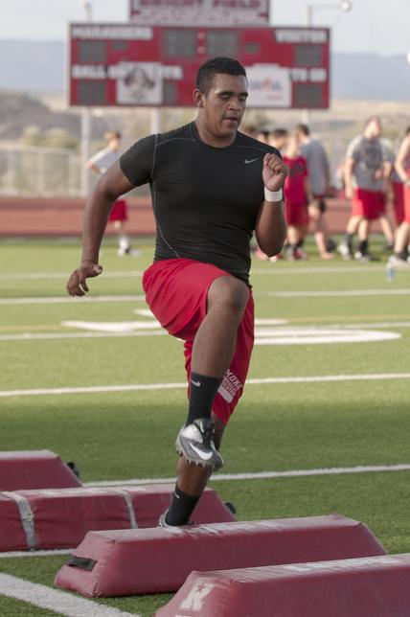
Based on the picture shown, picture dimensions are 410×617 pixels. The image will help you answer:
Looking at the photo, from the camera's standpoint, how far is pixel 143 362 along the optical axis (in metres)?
13.1

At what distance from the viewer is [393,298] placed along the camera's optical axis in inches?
729

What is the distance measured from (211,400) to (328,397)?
5032 millimetres

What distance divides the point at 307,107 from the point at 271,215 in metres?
28.4

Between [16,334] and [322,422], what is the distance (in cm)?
535

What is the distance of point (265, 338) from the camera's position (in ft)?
48.3

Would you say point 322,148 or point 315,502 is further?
point 322,148

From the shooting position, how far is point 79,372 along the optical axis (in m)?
12.4

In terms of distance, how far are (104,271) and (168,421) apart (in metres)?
12.3

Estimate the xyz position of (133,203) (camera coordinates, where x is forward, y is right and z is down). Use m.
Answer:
(47.06, -2.02, -2.97)

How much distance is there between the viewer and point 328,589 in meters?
5.23

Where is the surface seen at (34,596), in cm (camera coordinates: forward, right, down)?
(593, -61, 103)

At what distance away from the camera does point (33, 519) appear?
6707mm

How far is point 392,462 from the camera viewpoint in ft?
28.7

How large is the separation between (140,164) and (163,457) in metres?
2.55

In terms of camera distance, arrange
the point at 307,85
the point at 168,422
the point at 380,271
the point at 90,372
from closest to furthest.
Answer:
the point at 168,422
the point at 90,372
the point at 380,271
the point at 307,85

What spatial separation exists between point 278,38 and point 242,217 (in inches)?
1090

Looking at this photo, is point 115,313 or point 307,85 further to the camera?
point 307,85

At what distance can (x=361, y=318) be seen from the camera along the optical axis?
16.4 meters

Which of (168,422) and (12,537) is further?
(168,422)

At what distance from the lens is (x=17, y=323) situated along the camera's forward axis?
51.9 feet

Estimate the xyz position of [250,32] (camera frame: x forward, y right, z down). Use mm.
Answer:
(33812, 925, -5620)

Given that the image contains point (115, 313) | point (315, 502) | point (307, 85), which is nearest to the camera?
point (315, 502)
